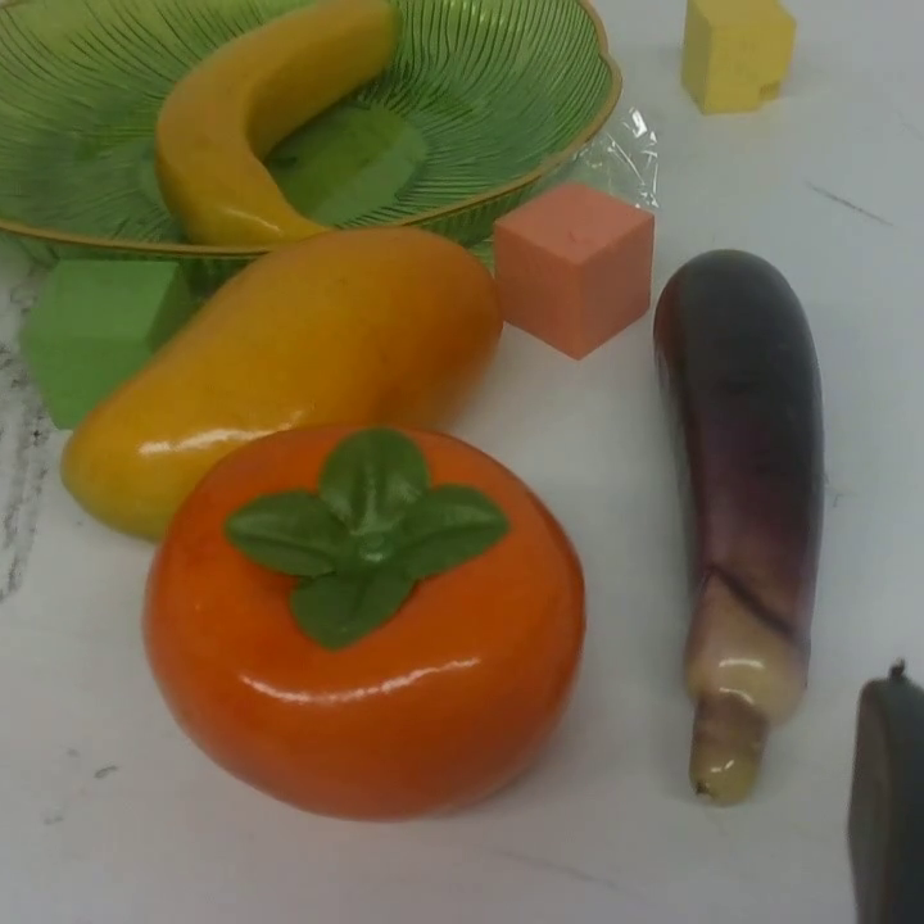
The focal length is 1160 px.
If the eggplant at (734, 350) drifted to the left in the image and the banana didn't move, would the two get closer horizontally?
Options: yes | no
Answer: yes
To slide the banana away from the centre of the photo, which side of it should I push, left or right?
Options: right | left
Answer: right
When the eggplant is pulled away from the green leaf cap at (365, 537), which side of the eggplant goes first, left or right?
Options: right | left
Answer: right
If the banana and the green leaf cap at (365, 537) swapped places, would the banana end up farther from the camera than it is now?
Options: no | yes
Answer: no
If the camera faces along -z, as in OpenGL, which would have the larger z coordinate, the banana or the green leaf cap at (365, 537)?
Options: the green leaf cap | the banana
Answer: the green leaf cap
